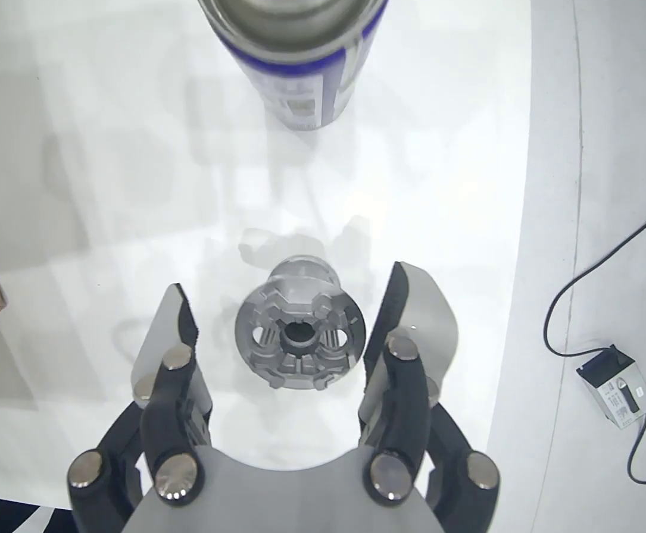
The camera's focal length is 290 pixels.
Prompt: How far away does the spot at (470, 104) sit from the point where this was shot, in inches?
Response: 5.8 inches, roughly.

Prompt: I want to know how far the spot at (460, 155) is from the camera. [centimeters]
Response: Estimated at 15.6 centimeters.

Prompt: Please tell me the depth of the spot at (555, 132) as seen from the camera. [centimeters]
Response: 68.5 centimeters or so.

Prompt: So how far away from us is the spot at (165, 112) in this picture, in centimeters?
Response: It's about 14.8 centimeters away.

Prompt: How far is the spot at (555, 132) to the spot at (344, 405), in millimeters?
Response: About 818 millimeters apart.

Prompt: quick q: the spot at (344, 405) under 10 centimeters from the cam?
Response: No

